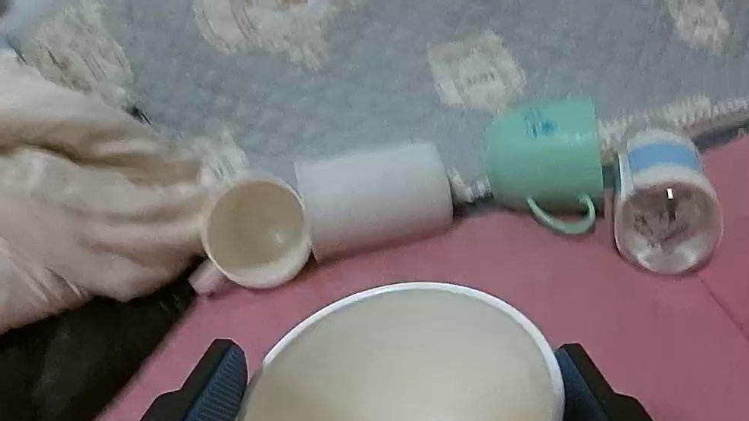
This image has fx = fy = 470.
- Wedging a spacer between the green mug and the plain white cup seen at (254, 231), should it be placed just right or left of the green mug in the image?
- Left.
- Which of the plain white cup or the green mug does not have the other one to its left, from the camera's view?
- The plain white cup.
